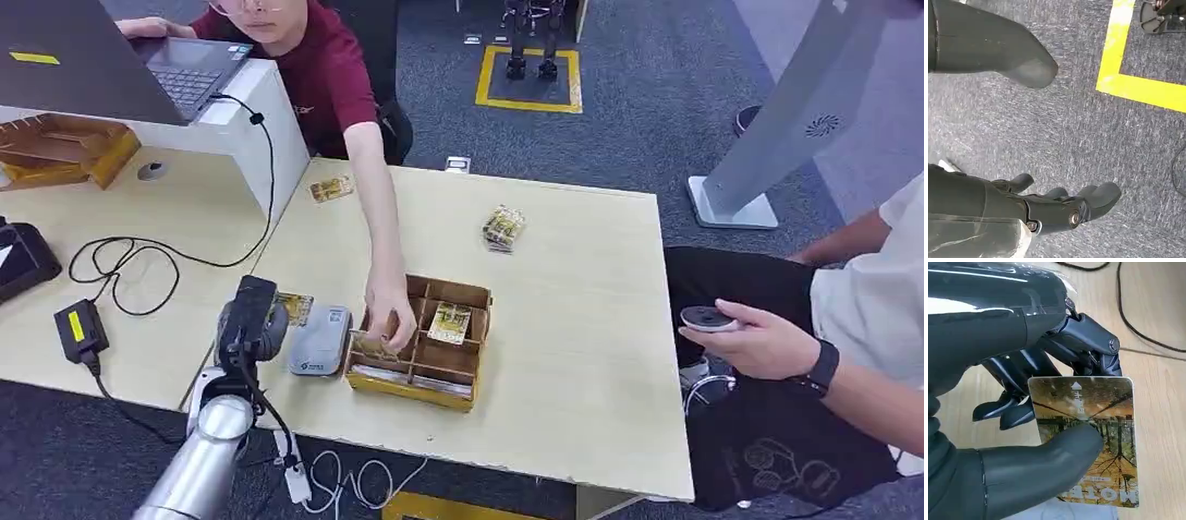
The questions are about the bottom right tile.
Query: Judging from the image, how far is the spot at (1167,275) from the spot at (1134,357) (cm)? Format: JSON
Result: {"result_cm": 25.2}
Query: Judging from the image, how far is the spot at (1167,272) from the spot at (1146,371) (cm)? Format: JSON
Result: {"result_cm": 27.3}
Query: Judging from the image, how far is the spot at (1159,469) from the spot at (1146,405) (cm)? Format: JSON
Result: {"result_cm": 7.7}
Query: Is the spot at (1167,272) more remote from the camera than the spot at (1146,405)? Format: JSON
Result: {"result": true}
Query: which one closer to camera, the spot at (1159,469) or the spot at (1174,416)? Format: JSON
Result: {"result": "spot at (1159,469)"}
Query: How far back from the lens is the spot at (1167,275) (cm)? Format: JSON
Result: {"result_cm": 42.7}
